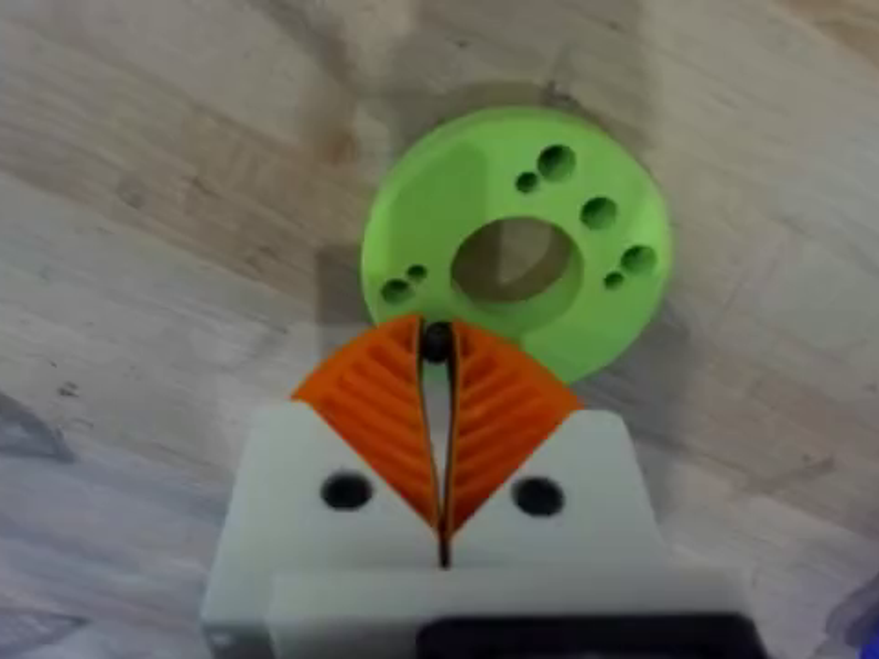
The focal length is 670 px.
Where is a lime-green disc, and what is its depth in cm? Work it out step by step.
Position in the image: (412, 226)
Edge pixels: (382, 189), (666, 279)
Apparent size = √((666 - 382)² + (279 - 189)²) = 298 px
Actual size ≈ 8.4 cm
Distance = focal length × actual size / apparent size = 670 × 8.4 / 298 = 18.9 cm
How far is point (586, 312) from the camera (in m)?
0.196
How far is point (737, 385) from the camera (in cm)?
23.4
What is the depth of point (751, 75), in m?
0.181
